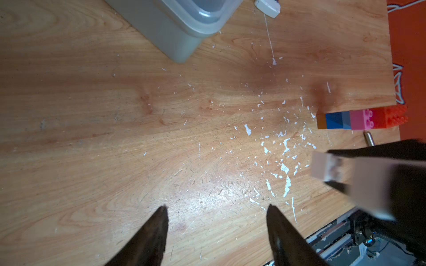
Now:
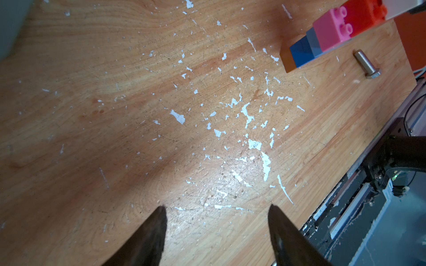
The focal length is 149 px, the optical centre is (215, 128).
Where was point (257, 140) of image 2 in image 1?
[286, 166]
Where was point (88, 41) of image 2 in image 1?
[217, 65]
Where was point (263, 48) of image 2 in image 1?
[307, 106]
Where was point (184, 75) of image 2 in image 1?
[258, 105]
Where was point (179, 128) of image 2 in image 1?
[246, 137]
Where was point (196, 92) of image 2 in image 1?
[261, 118]
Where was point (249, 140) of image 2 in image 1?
[282, 164]
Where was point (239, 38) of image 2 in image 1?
[295, 94]
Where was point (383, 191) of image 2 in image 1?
[359, 246]
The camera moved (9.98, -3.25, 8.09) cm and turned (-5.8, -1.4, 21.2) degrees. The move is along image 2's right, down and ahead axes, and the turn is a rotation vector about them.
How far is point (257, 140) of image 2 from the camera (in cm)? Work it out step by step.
Match in image 1: (286, 166)
Lens distortion: small
Corrected for the turn = (286, 166) rotated by (5.8, 1.4, -21.2) degrees = (296, 122)
Disparity in x = 296 - 257 = 39 px
Pixels from centre = 296 - 215 = 81 px
Depth = (focal length · move right - pixels from centre · move ahead) / disparity = (149 · 9.98 - 81 · 8.09) / 39 = (1487.02 - 655.29) / 39 = 831.73 / 39 = 21.3 cm
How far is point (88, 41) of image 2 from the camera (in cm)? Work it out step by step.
Match in image 1: (217, 65)
Lens distortion: small, but non-square pixels can throw off triangulation
Estimated depth ≈ 15.3 cm
